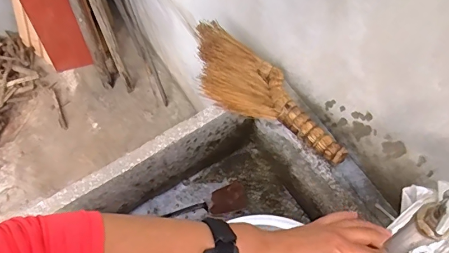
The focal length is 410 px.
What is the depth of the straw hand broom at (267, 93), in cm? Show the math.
Endpoints: (198, 50), (345, 159)
Physical size ≈ 32.5 cm
Size in pixels = √((345 − 198)² + (159 − 50)²) = 183 px
Depth = focal length × physical size ÷ size in pixels = 410 × 32.5 ÷ 183 = 72.8 cm
